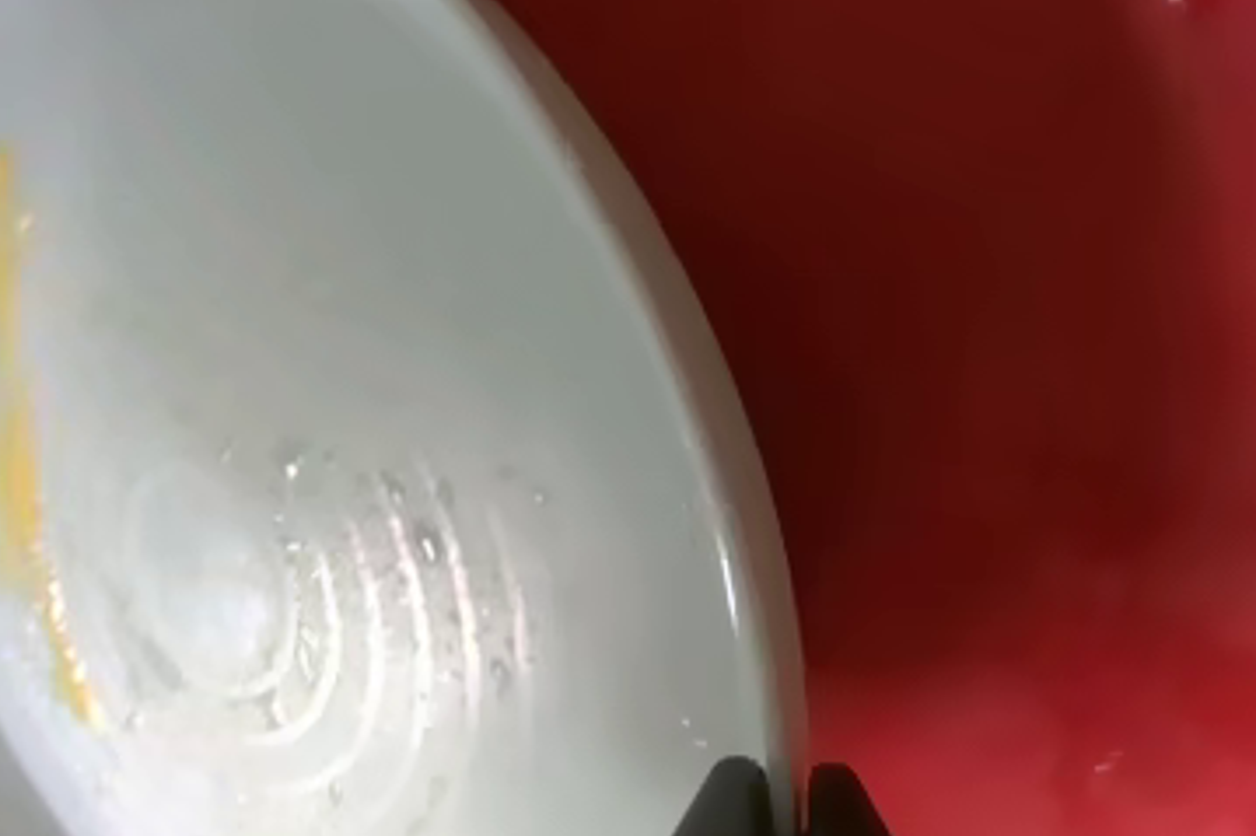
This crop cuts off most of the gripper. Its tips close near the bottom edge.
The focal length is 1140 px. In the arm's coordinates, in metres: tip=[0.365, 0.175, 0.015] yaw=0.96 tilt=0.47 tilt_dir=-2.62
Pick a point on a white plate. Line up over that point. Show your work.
White plate: at (96, 89)
Spot straight below the gripper: (870, 702)
Gap right in the image ≈ -0.094 m
Gap up in the image ≈ 0.061 m
Image right, in the arm's axes = (cos(yaw), sin(yaw)) = (cos(0.96), sin(0.96)) = (0.574, 0.819)
Image up, in the arm's axes = (-sin(yaw), cos(yaw)) = (-0.819, 0.574)
Move = gap right × image right + gap up × image up = -0.094 × (0.574, 0.819) + 0.061 × (-0.819, 0.574) = (-0.104, -0.042) m
New position = tip + move = (0.365, 0.175) + (-0.104, -0.042) = (0.261, 0.133) m
Length of the move = √((-0.104)² + (-0.042)²) = 0.112 m
Lined up before the move (within 0.02 m)? 0.112 ≥ 0.02, so no
